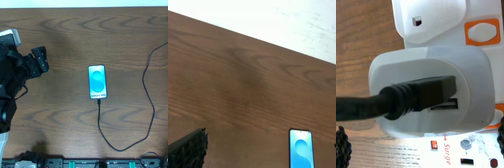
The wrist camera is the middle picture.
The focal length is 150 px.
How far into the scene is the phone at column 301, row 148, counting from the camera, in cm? 42.6 centimetres.
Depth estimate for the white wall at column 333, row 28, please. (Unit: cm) 49.8 centimetres.
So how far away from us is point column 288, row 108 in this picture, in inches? 19.3 inches.
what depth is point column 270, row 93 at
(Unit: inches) 19.7 inches.
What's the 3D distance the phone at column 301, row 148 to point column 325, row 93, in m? 0.241 metres.
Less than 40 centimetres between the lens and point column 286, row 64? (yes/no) No.
